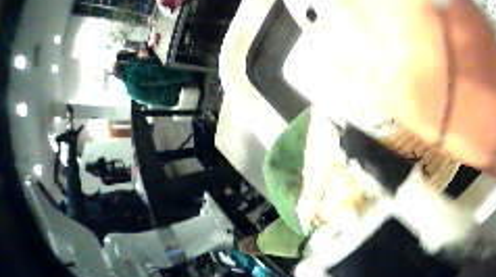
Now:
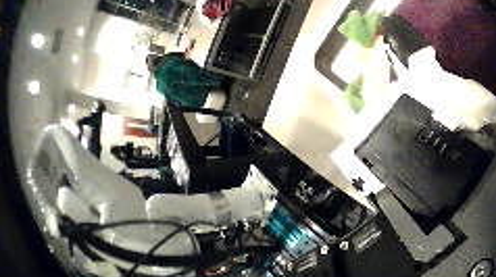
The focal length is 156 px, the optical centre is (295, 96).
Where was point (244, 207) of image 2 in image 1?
[201, 243]
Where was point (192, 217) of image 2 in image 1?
[145, 260]
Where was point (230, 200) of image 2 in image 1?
[180, 241]
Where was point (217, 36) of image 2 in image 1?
[178, 28]
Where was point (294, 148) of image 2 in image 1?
[248, 177]
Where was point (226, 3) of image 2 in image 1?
out of view
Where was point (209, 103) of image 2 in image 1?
[181, 101]
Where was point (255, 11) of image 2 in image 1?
out of view
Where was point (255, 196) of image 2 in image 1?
[210, 231]
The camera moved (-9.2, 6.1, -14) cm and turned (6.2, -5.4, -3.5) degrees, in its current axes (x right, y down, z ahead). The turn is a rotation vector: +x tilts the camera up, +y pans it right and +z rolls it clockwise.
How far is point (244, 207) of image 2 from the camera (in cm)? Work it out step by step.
Same point in image 1: (201, 243)
Lens distortion: too large to triangulate
Depth ≈ 36.4 cm
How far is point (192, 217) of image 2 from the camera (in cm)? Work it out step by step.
Same point in image 1: (145, 260)
Lens distortion: too large to triangulate
Depth ≈ 25.1 cm
